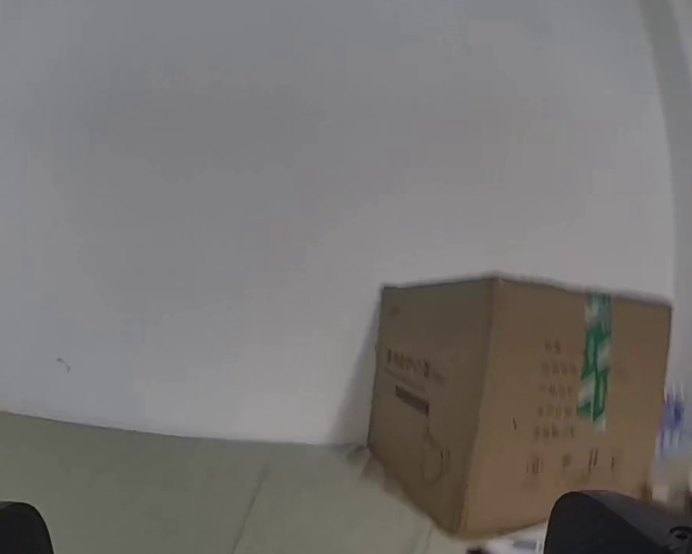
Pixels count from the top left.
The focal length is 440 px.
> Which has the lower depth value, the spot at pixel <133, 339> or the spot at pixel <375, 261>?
spot at pixel <133, 339>
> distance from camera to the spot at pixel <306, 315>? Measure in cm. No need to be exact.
128
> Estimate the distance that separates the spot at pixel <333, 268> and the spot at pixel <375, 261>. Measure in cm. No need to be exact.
13
